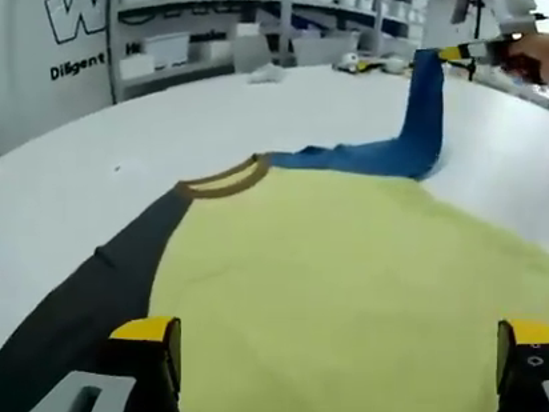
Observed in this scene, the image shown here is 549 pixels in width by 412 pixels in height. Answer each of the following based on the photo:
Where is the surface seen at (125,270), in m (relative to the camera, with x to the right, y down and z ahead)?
(-0.151, 0.062, 0.250)

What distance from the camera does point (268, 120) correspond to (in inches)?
22.75

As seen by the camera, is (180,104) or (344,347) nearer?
(344,347)

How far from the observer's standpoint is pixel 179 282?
9.27 inches

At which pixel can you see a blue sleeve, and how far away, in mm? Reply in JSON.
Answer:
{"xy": [404, 139], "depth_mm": 418}

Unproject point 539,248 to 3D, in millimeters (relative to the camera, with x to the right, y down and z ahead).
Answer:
(304, 55, 221)

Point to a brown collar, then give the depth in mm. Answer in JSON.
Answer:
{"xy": [224, 176], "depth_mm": 382}

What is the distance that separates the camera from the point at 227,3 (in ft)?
7.70

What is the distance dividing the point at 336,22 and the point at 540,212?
3.97m

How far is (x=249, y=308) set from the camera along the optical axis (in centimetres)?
21.4

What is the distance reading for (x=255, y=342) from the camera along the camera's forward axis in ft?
0.62

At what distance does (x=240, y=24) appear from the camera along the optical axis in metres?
2.07

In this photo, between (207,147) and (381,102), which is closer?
(207,147)

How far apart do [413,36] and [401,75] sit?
3.91m

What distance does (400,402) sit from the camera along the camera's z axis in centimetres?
13.9

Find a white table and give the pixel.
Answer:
[63, 180]

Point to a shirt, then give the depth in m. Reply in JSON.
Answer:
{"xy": [343, 306], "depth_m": 0.210}

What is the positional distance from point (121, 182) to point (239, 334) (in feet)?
1.04

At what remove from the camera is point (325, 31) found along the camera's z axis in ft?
10.39

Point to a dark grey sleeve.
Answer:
[77, 312]

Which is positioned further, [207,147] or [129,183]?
[207,147]

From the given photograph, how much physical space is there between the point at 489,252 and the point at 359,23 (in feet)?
14.07
